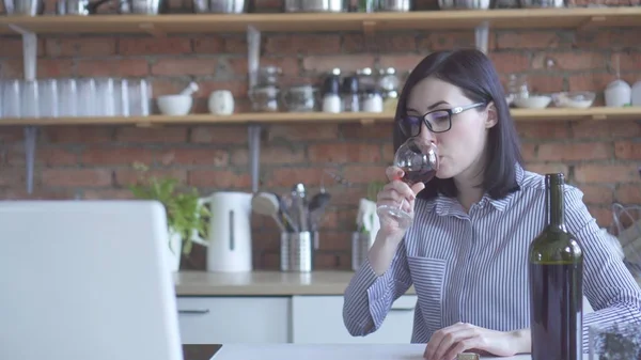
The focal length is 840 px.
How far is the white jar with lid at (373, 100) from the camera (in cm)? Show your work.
Edges: (372, 88), (372, 112)
Actual size ~ 8.7 cm
Size in the image = 112 - 88 = 24 px
Distance from the camera = focal length * actual size / size in the image = 840 * 8.7 / 24 = 304.5 cm
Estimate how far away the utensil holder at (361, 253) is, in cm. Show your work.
Edges: (359, 231), (358, 269)
Actual size ~ 13.7 cm
Size in the image = sqrt((359 - 358)**2 + (269 - 231)**2) = 38 px
Distance from the camera = focal length * actual size / size in the image = 840 * 13.7 / 38 = 302.8 cm
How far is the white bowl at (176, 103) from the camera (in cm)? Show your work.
Edges: (157, 104), (192, 104)
Actual size ~ 13.2 cm
Size in the image = 192 - 157 = 35 px
Distance from the camera = focal length * actual size / size in the image = 840 * 13.2 / 35 = 316.8 cm
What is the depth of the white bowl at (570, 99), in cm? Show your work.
Edges: (552, 97), (595, 97)
Actual size ~ 15.6 cm
Size in the image = 595 - 552 = 43 px
Distance from the camera = focal length * actual size / size in the image = 840 * 15.6 / 43 = 304.7 cm
